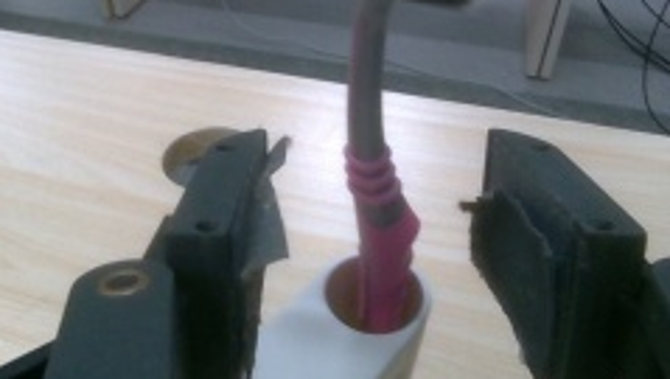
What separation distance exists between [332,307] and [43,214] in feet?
0.65

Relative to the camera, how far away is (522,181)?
0.09 m

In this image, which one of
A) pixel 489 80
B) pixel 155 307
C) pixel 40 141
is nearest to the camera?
pixel 155 307

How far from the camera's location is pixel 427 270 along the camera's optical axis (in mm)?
254

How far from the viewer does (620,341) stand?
74 mm

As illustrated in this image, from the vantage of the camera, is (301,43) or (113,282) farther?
(301,43)

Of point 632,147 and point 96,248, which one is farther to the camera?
point 632,147

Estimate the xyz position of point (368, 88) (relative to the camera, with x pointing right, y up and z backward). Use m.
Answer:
(0.005, 0.016, -0.093)

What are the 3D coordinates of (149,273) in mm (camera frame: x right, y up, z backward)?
(-21, -10, -70)

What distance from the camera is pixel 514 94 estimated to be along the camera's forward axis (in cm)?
149.1

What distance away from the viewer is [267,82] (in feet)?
1.16

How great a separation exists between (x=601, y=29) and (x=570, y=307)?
189.4cm

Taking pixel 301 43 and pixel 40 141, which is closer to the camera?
pixel 40 141

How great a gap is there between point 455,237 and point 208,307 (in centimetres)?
20.6

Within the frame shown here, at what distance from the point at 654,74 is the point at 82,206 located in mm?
1631

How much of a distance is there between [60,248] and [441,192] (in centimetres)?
17.1

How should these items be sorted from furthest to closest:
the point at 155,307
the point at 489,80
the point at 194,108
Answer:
the point at 489,80 → the point at 194,108 → the point at 155,307

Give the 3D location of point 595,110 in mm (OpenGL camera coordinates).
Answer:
(618, 188, -1445)

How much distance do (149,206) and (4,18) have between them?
5.571ft

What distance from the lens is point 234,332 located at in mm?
76

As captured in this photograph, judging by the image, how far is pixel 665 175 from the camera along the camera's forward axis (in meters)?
0.30

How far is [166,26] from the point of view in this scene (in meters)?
1.66

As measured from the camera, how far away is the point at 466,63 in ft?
5.23
